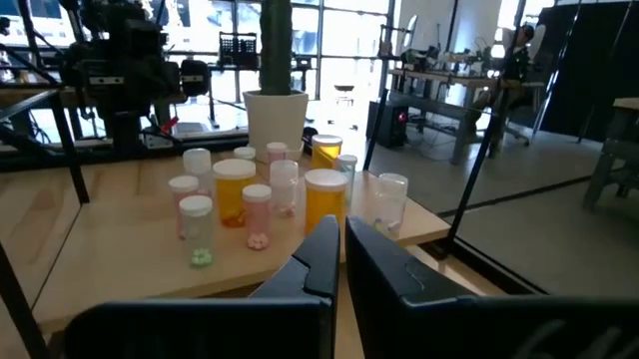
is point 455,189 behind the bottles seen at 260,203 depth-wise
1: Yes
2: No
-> 1
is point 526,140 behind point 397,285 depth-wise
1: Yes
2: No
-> 1
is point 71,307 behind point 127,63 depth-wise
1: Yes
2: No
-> 2
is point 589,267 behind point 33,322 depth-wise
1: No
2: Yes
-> 2
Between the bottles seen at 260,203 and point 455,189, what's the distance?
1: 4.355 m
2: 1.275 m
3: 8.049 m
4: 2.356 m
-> 4
